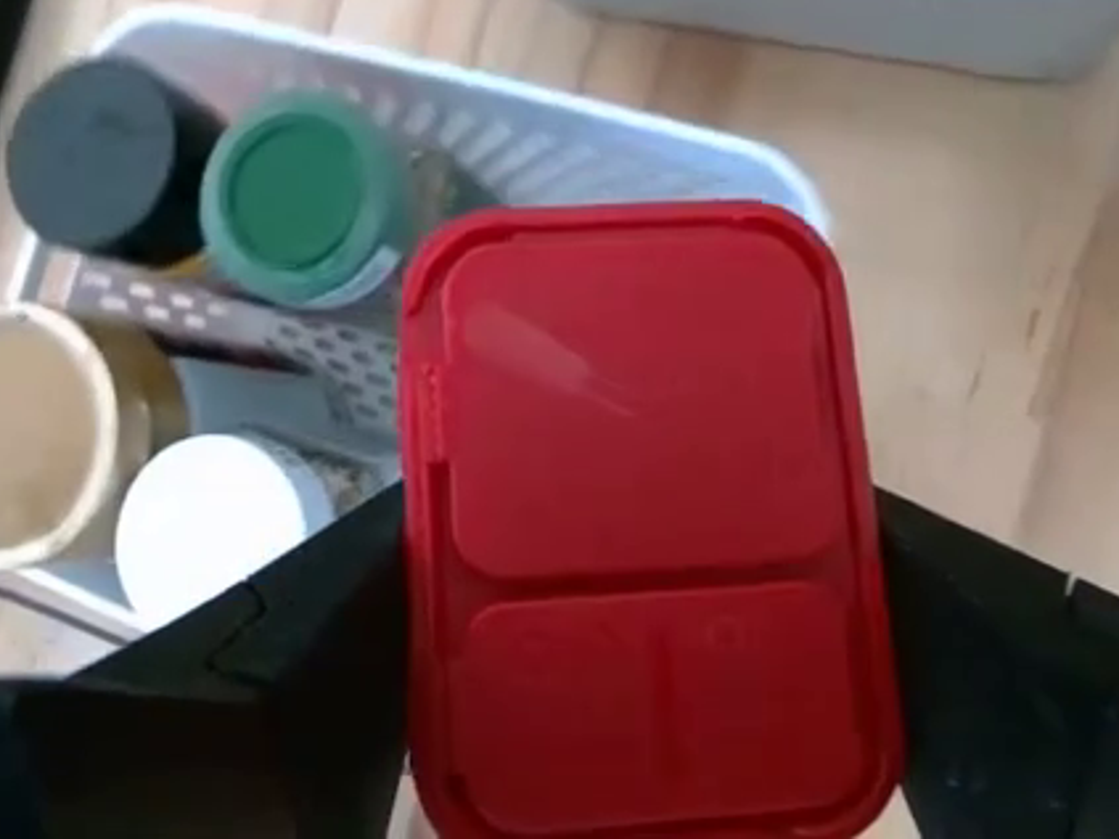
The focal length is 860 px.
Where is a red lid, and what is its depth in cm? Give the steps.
Pixel: (630, 416)
Edges: (404, 532), (877, 516)
Size in the image = √((877 − 404)² + (532 − 516)²) = 473 px
Real size ≈ 4.6 cm
Distance = focal length × real size ÷ size in the image = 860 × 4.6 ÷ 473 = 8.4 cm
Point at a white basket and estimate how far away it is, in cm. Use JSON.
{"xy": [498, 138], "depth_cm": 22.1}
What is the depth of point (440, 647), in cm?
8.0
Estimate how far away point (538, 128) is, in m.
0.212
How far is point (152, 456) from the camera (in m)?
0.183
